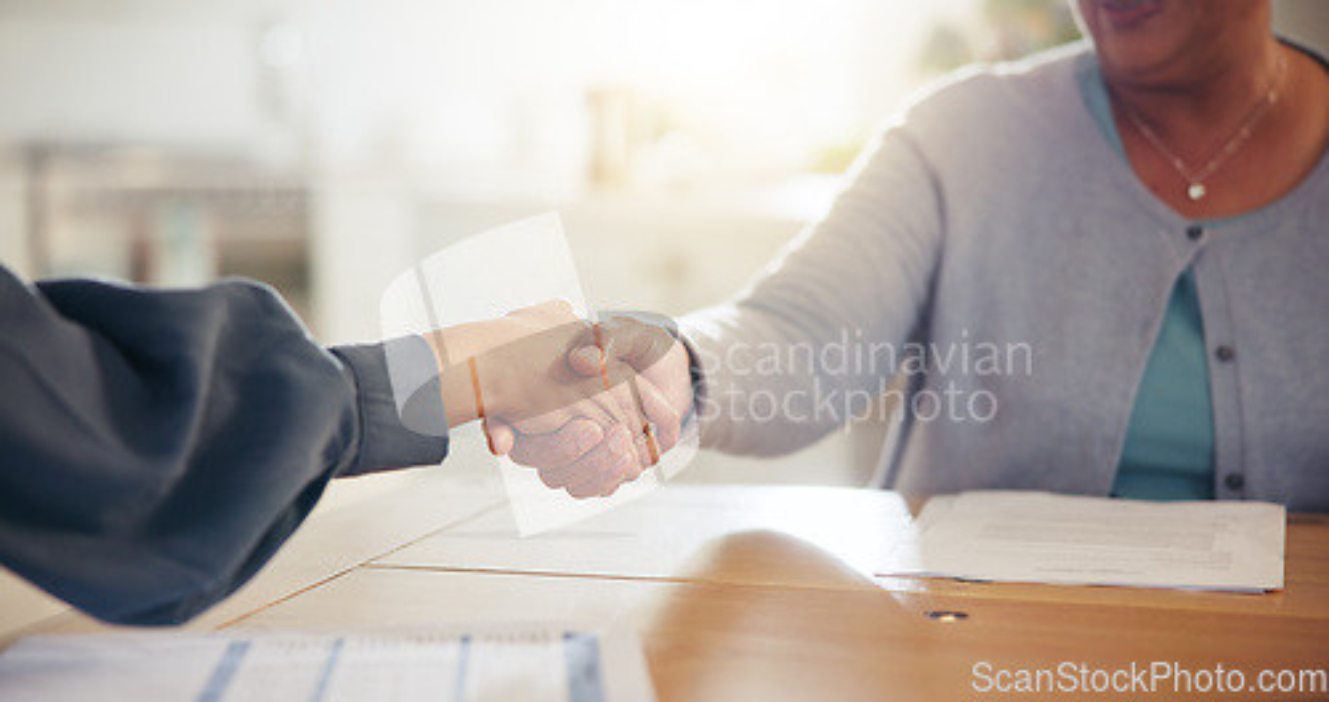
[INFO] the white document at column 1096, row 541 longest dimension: 0.3 metres.
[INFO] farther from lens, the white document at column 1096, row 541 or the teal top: The teal top.
